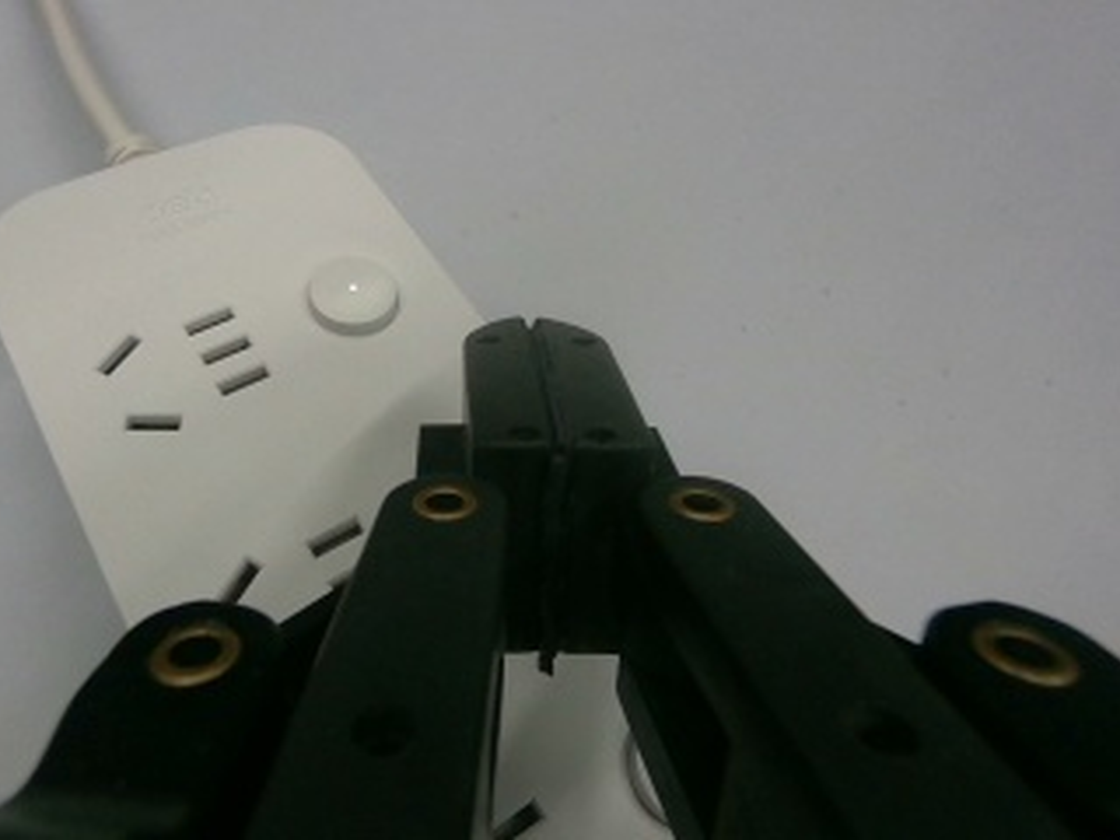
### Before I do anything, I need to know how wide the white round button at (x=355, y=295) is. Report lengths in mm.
It's about 14 millimeters across.

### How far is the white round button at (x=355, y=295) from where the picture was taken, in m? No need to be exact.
That's 0.12 meters.

